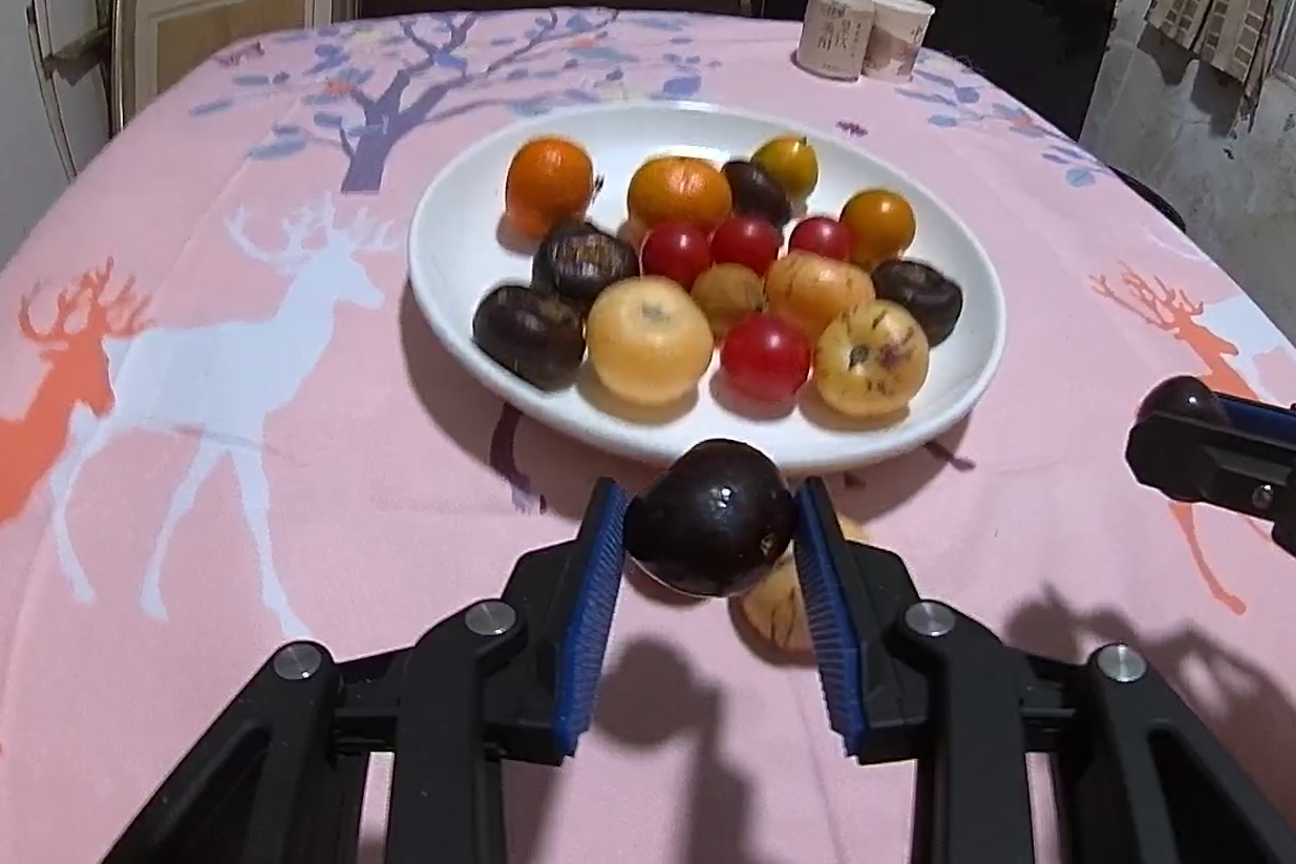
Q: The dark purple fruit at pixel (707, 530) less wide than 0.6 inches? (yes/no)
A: No
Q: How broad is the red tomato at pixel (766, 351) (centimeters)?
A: 3.2 centimeters
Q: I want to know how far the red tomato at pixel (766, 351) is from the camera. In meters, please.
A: 0.221 meters
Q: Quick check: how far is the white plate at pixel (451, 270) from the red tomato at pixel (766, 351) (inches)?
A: 5.1 inches
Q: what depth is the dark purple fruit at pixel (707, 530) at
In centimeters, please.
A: 11.0 centimeters
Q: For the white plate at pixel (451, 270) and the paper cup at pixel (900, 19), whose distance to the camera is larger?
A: The paper cup
